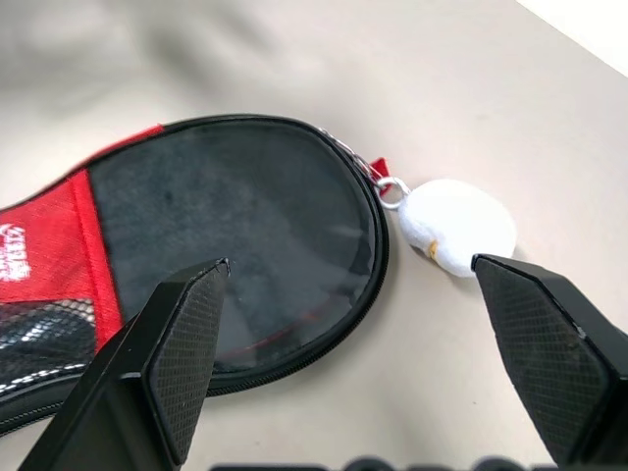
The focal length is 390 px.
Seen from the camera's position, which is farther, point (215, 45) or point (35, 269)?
point (215, 45)

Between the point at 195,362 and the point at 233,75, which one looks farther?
the point at 233,75

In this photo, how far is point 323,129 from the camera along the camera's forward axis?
0.263 m

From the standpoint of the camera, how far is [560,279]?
0.077 meters

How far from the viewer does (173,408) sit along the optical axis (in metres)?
0.066

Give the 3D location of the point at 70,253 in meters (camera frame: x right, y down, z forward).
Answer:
(-0.123, 0.010, 0.198)

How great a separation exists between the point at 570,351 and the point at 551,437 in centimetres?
1.9

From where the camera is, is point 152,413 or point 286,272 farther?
point 286,272

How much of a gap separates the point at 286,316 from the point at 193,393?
11.8 cm

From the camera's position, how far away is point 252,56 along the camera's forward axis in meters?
0.303

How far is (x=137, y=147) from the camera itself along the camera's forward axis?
24.0cm

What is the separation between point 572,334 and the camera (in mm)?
66

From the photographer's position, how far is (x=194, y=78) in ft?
0.936

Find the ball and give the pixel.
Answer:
(454, 225)

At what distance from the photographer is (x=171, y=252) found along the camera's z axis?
210mm

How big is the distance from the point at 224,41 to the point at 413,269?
0.236 m

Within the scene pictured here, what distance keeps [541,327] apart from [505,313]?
0.051ft

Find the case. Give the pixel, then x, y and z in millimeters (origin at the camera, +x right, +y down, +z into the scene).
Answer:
(235, 225), at (-42, -6, 220)

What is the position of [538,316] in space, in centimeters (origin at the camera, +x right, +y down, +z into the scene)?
(4.5, 1.6, 7.5)
